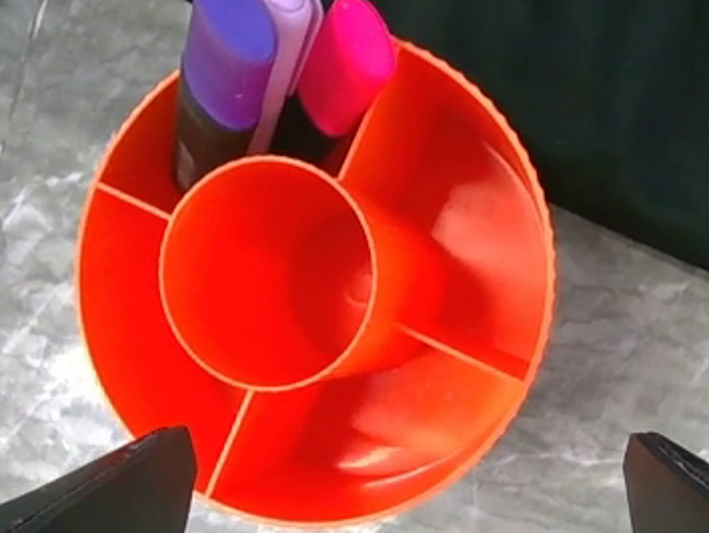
Relative to the gripper, the pink-capped marker at (351, 63) is on the left.
Moving straight along its axis, the tool tip reaches the level of the pink-capped marker at (351, 63) after 11.0 cm.
The gripper's remaining advance to be level with the purple marker at (231, 43) is 8.7 cm.
The lateral shift required before the jaws line up with the purple marker at (231, 43) is 4.1 cm to the left.
